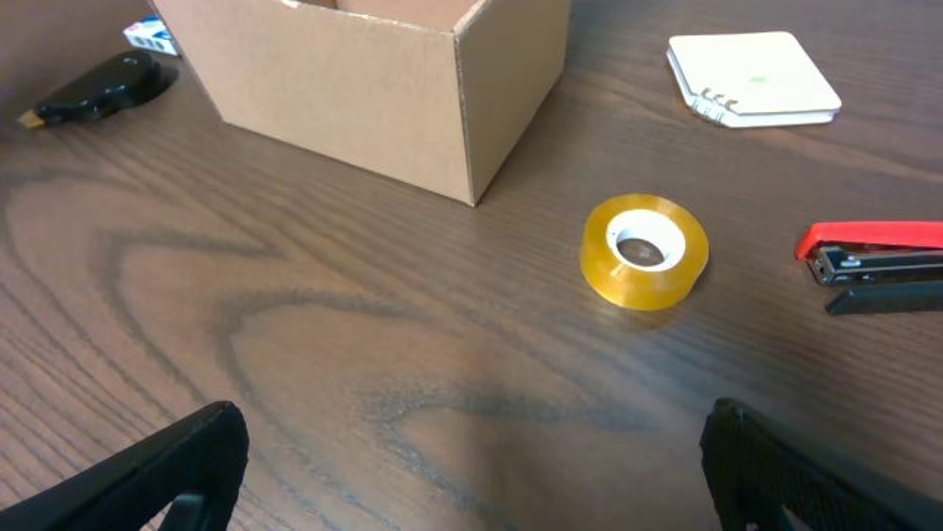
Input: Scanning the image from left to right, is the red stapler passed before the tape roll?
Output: No
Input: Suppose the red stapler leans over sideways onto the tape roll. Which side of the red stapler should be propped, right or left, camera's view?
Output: Left
